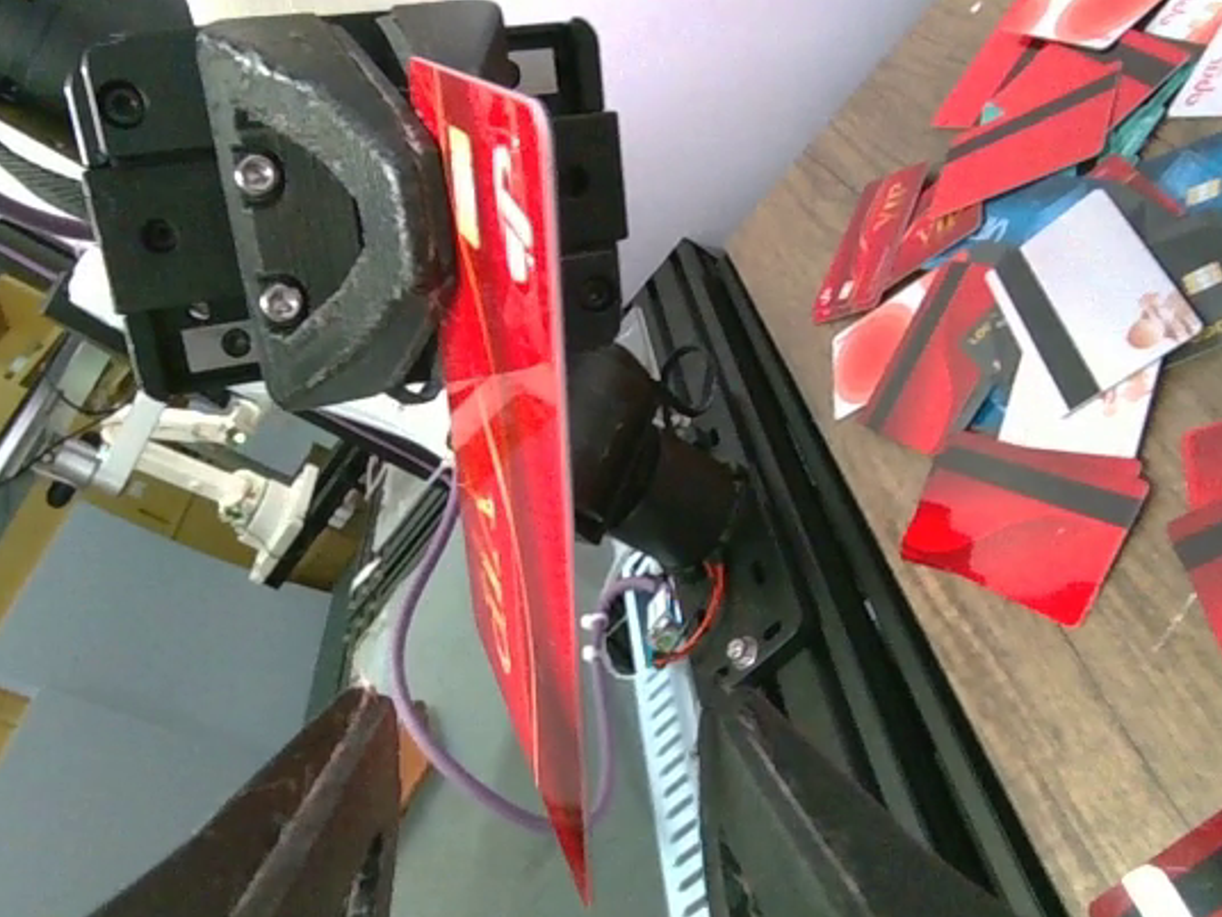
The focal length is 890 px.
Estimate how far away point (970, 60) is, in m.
0.49
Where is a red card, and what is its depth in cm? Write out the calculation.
Position in the image: (1027, 530)
Endpoints: (994, 590), (1050, 453)
Size in the image = sqrt((1050 - 994)^2 + (590 - 453)^2) = 148 px
True size: about 5.5 cm
Distance from the camera = focal length * true size / size in the image = 890 * 5.5 / 148 = 33.1 cm
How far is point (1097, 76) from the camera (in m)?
0.39
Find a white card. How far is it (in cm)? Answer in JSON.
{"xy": [1088, 302], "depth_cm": 33.3}
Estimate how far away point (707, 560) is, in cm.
45.4
